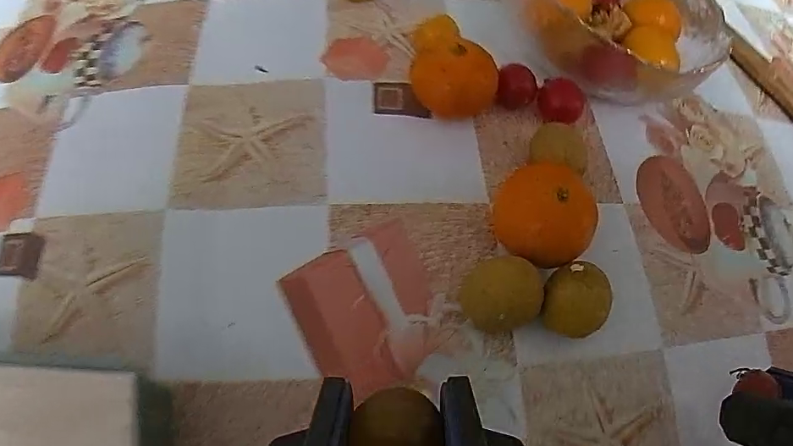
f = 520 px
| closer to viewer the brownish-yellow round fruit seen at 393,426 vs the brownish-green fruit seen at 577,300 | The brownish-yellow round fruit. |
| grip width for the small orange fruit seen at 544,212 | 1.5 in. |
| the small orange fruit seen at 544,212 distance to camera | 6.9 in. |
